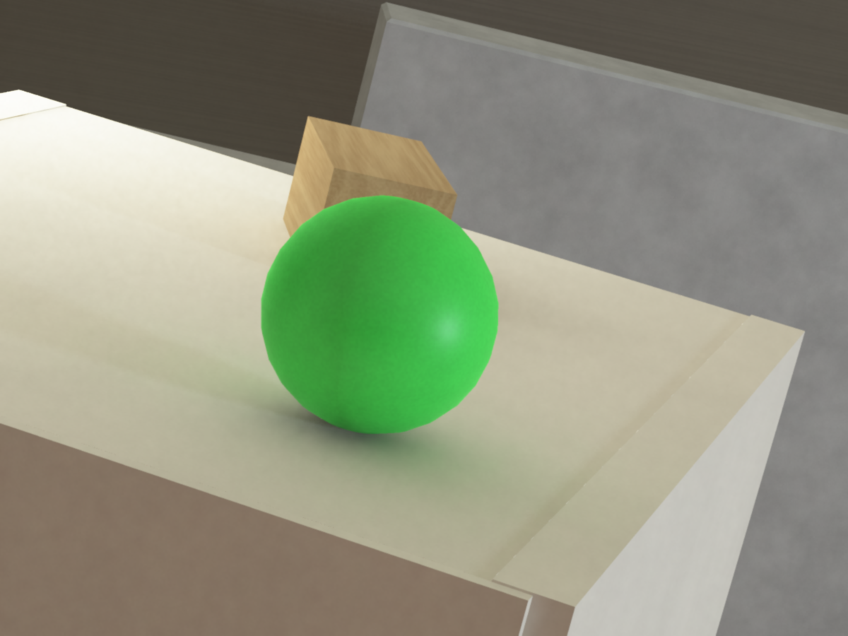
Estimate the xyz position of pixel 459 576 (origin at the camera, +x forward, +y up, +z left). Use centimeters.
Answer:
(48.9, -4.6, -0.6)

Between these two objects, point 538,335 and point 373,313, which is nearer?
point 373,313

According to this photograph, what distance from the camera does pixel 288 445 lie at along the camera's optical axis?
0.540 meters

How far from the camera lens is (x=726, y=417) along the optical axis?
2.129 ft

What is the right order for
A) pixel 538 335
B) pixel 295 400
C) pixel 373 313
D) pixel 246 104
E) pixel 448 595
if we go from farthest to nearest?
pixel 246 104
pixel 538 335
pixel 295 400
pixel 373 313
pixel 448 595

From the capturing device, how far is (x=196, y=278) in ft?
2.140

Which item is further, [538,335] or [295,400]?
[538,335]

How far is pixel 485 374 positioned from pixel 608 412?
30mm

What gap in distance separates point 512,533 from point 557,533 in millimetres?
10

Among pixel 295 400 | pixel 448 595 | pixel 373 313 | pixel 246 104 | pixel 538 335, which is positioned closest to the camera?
pixel 448 595

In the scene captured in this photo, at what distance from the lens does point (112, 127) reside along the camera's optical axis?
2.640 ft

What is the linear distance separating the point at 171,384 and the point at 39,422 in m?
0.051

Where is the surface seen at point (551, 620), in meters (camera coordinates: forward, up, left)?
(0.488, -0.054, -0.023)

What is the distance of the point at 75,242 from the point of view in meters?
0.657

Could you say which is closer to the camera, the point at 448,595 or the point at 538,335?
the point at 448,595

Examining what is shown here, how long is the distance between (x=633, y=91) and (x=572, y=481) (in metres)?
2.092

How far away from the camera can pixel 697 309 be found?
0.763m

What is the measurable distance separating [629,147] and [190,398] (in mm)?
2116

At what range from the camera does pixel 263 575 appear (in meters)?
0.498

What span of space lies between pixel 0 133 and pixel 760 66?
310.8cm

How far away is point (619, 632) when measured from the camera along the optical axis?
562 mm

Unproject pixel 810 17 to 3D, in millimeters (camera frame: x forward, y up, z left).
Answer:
(3802, 416, -536)

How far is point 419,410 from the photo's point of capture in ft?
1.790
